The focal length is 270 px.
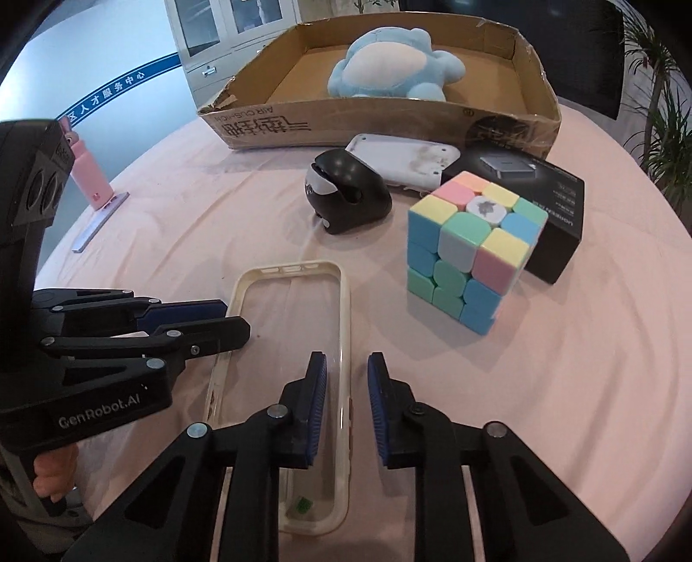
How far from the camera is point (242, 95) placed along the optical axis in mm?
300

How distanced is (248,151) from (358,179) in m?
0.24

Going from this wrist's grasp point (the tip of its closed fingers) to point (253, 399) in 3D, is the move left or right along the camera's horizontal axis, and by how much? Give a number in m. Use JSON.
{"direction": "left", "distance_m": 0.048}

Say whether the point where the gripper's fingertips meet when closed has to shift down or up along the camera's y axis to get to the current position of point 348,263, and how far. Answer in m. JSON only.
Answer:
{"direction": "up", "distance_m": 0.051}

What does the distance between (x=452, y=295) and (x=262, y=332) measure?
10.7 centimetres

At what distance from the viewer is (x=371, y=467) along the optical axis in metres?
0.10

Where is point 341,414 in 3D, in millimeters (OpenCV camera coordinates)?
(-1, 60, 113)

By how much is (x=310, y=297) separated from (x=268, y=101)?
0.37 metres

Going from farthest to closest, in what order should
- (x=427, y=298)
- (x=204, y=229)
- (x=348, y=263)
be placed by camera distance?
(x=204, y=229), (x=348, y=263), (x=427, y=298)

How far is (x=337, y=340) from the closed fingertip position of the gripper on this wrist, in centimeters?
1.3

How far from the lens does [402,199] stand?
205 millimetres

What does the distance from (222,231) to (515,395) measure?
0.25 m

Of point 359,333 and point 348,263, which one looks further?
point 348,263

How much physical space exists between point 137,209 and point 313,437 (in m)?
0.41

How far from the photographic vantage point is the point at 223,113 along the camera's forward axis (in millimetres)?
242

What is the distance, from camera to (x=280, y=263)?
0.18 meters

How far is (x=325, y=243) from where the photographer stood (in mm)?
187

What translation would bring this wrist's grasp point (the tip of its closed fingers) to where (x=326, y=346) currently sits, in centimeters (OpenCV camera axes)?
(-1.0, -0.4, 0.9)

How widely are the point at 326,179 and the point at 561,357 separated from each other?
18.1 cm

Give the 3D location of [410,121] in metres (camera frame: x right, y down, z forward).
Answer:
(0.062, -0.152, 0.208)

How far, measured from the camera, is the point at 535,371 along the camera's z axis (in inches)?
4.32

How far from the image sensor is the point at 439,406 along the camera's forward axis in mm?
110

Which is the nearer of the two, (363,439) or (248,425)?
(248,425)

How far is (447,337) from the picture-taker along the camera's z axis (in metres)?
0.13

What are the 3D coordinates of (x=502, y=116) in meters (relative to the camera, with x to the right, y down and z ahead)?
(0.137, -0.145, 0.164)

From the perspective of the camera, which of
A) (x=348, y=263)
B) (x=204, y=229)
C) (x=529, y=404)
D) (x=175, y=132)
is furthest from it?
(x=175, y=132)

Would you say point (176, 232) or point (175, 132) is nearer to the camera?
point (176, 232)
